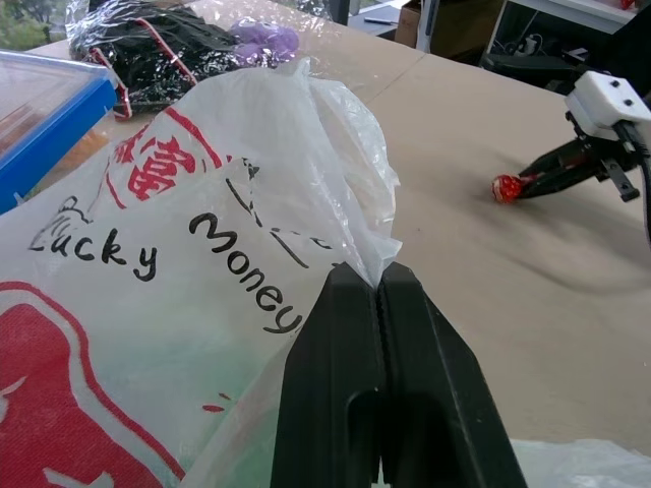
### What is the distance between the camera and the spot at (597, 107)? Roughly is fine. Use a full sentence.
Looking through the camera, the spot at (597, 107) is about 25cm away.

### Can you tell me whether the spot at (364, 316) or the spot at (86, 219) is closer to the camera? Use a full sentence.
Of the spot at (364, 316) and the spot at (86, 219), the camera is closer to the spot at (364, 316).

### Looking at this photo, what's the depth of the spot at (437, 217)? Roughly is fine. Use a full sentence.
The spot at (437, 217) has a depth from the camera of 31cm.

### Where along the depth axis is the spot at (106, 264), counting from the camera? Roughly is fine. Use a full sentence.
The z-distance from the camera to the spot at (106, 264) is 13cm.

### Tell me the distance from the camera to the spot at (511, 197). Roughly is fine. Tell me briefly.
The spot at (511, 197) is at a depth of 33cm.

